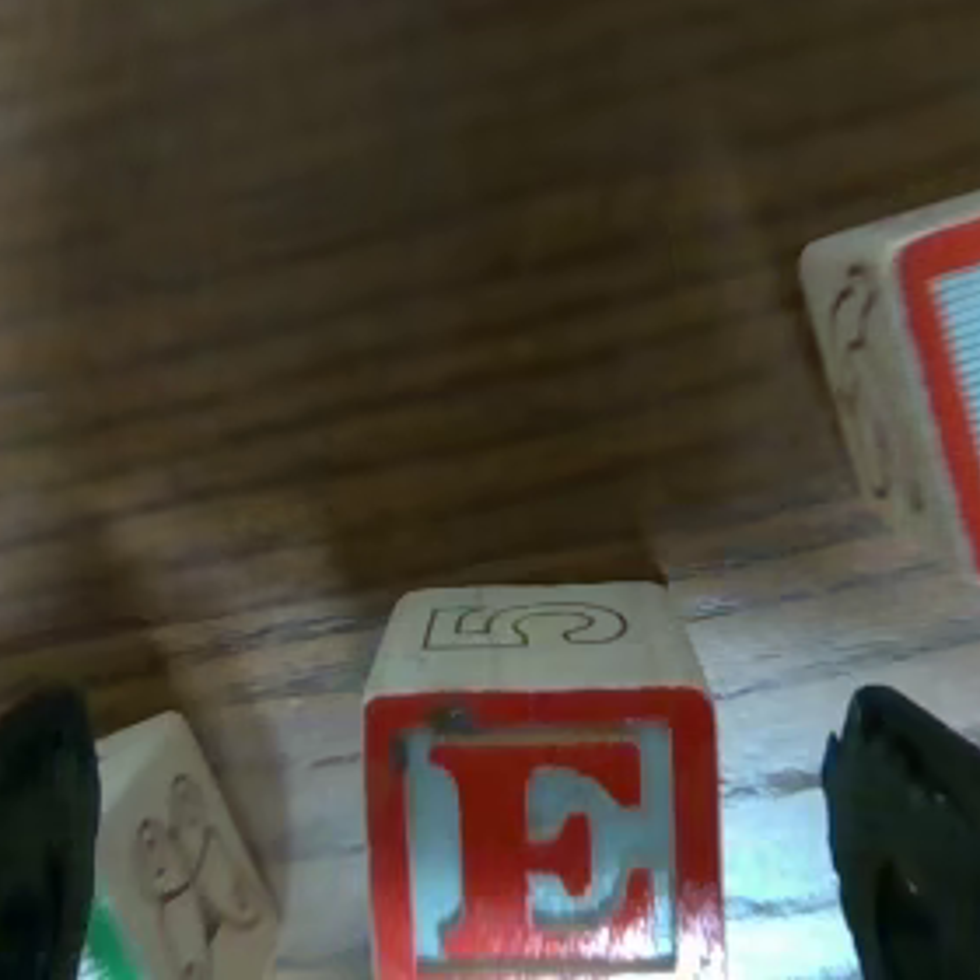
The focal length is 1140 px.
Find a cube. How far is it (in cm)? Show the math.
Pixel: (540, 715)
Edge pixels: (369, 790), (716, 780)
Span in pixels = √((716 - 369)² + (790 - 780)²) = 347 px
Actual span ≈ 2.9 cm
Depth = focal length · actual span / span in pixels = 1140 · 2.9 / 347 = 9.5 cm
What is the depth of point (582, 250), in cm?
12.2
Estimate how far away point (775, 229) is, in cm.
12.0
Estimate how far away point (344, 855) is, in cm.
12.9
